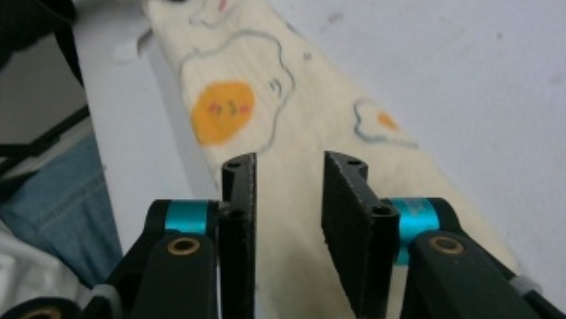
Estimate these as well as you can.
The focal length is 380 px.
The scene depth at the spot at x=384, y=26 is 19.7 cm.
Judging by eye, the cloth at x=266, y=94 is 19.1 cm from the camera.
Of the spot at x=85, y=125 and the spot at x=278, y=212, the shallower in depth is the spot at x=278, y=212.
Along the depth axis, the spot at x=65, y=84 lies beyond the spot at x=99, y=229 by 133.4 cm.
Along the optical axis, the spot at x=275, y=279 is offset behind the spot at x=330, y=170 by 2.4 cm.
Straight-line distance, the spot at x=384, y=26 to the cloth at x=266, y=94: 6.9 cm.
